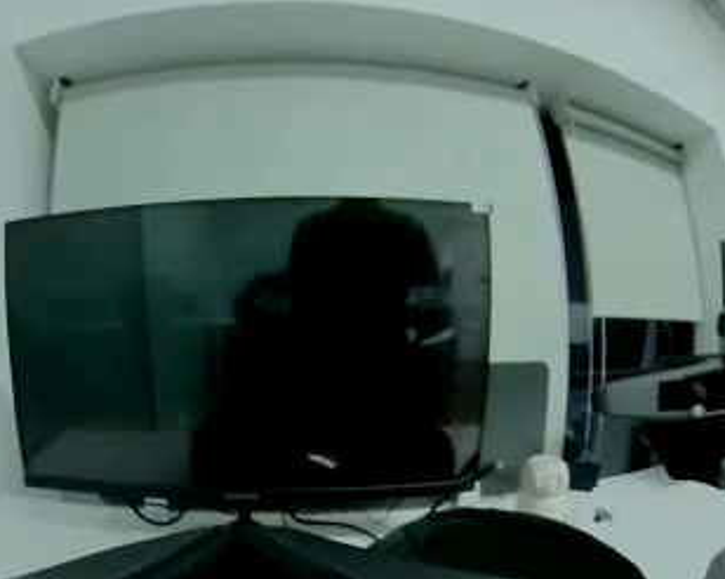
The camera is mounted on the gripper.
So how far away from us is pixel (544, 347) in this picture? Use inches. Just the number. 36
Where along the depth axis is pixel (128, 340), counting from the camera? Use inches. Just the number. 13
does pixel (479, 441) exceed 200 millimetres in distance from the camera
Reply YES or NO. YES
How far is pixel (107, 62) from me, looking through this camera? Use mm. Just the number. 666
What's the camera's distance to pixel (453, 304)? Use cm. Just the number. 45
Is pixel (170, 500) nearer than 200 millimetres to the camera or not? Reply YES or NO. NO
